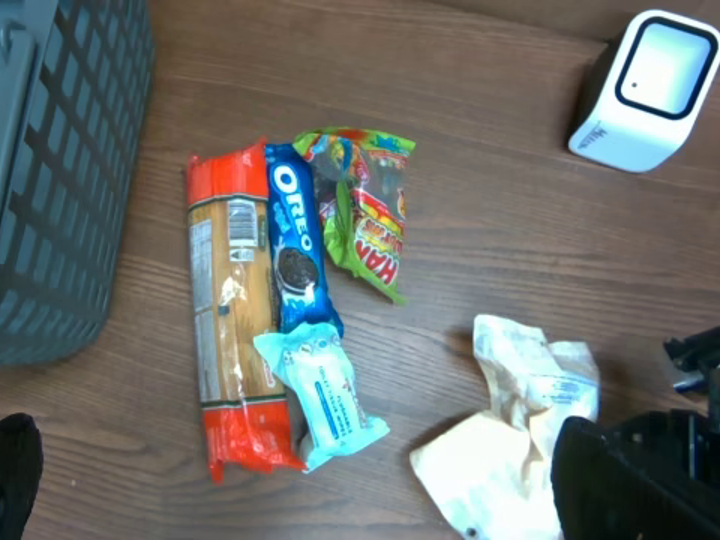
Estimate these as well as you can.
Query: What's the sideways direction that gets the gripper in line with the green candy bag at x=357, y=158?
1. left
2. right
Result: 2
Query: Quick check: is the small blue packet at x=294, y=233 within 0.9 metres of the fingertips on the gripper, as the crow flies?
1. Yes
2. No
Result: 1
